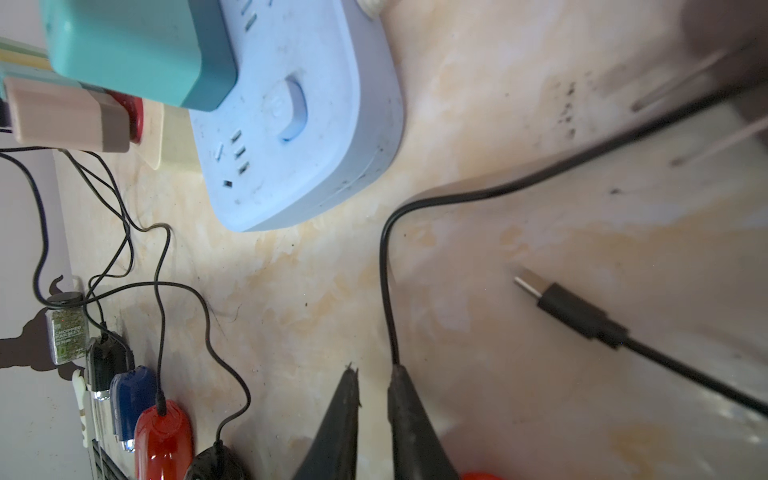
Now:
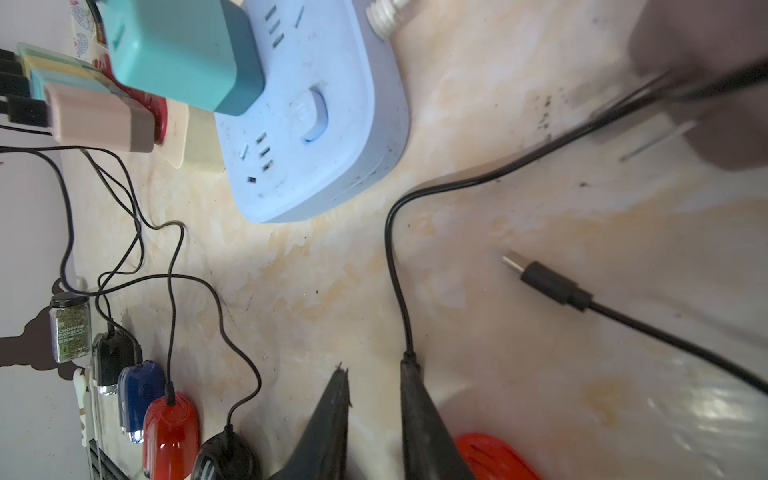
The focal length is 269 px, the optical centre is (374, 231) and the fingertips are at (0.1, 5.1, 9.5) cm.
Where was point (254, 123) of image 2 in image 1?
[228, 119]
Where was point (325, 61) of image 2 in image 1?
[303, 44]
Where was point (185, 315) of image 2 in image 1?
[175, 321]
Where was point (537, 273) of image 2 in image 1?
[557, 298]
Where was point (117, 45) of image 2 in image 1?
[50, 30]
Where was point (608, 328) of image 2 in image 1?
[647, 370]
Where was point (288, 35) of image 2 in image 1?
[261, 15]
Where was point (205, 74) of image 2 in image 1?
[161, 63]
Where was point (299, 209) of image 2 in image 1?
[280, 217]
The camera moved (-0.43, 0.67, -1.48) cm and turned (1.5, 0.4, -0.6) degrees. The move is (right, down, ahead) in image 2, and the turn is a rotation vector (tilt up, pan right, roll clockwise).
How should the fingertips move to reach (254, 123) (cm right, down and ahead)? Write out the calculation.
In image 1: (228, 119)
Lens distortion: small
Without the rotation = (228, 119) rotated by (-1.5, -0.4, 0.6) degrees = (228, 125)
Disparity in x = 228 - 254 = -26 px
Pixels from centre = 228 - 374 = -146 px
Depth = (focal length * move right - pixels from centre * move ahead) / disparity = (269 * (-0.43) - (-146) * (-1.48)) / (-26) = (-115.67 - 216.08) / (-26) = -331.75 / (-26) = 12.8 cm
Right of the camera ~ -5.7 cm
Down from the camera ~ -4.8 cm
From the fingertips = (right, down, depth) - fingertips = (-5.7, -4.8, 12.8) - (0.1, 5.1, 9.5) = (-5.8, -9.9, 3.3) cm
If I closed now, would that point be between the fingertips? no
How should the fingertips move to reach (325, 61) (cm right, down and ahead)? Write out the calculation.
In image 1: (303, 44)
Lens distortion: small
Without the rotation = (303, 44) rotated by (-1.5, -0.4, 0.6) degrees = (304, 53)
Disparity in x = 304 - 325 = -21 px
Pixels from centre = 304 - 374 = -70 px
Depth = (focal length * move right - pixels from centre * move ahead) / disparity = (269 * (-0.43) - (-70) * (-1.48)) / (-21) = (-115.67 - 103.6) / (-21) = -219.27 / (-21) = 10.4 cm
Right of the camera ~ -1.9 cm
Down from the camera ~ -6.1 cm
From the fingertips = (right, down, depth) - fingertips = (-1.9, -6.1, 10.4) - (0.1, 5.1, 9.5) = (-2.0, -11.2, 0.9) cm
If I closed now, would that point be between the fingertips? no
